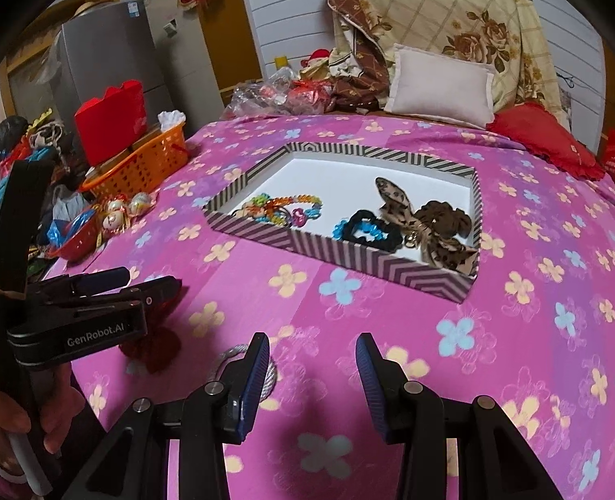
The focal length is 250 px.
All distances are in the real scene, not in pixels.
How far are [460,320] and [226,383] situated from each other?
0.20 m

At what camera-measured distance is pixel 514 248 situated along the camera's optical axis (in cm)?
22.7

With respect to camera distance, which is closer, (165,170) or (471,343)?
(471,343)

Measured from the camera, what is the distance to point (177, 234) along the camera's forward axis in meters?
0.36

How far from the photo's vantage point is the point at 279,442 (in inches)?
5.44

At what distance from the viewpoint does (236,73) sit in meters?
1.15

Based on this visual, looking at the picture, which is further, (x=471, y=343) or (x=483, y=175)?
(x=483, y=175)

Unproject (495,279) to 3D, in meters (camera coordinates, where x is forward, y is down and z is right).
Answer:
(0.204, 0.025, 0.193)

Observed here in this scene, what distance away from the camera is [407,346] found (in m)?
0.18

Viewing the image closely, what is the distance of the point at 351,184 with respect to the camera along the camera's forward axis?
1.186ft

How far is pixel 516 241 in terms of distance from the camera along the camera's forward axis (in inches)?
9.21

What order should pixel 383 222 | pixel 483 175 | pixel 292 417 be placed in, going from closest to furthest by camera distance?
pixel 292 417
pixel 383 222
pixel 483 175

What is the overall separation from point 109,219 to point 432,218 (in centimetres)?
56.9

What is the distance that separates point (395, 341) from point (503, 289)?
133mm

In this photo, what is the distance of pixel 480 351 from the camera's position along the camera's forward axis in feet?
0.52

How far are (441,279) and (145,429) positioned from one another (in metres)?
0.21

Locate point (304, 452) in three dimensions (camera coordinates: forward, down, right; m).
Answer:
(0.131, 0.138, -0.002)
